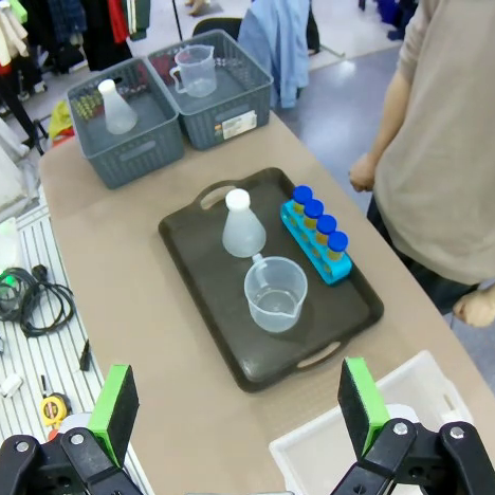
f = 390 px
Question: Before the grasp: does the flask at (240, 223) fit within a 4.9 cm grip aperture? Return a boolean.
Answer: false

